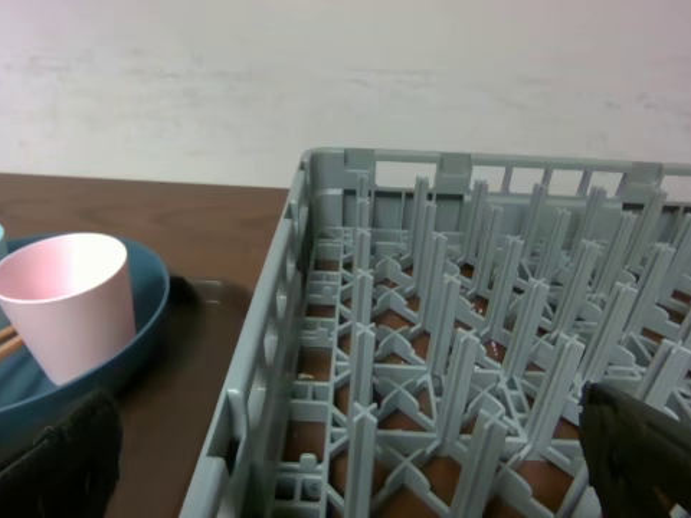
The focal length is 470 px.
How far back from the lens is the pink cup located at (61,281)? No need to be exact. Its depth is about 31 centimeters.
Find the true width of the pink cup located at (61,281). No need to be exact. Best guess: 7 centimeters.
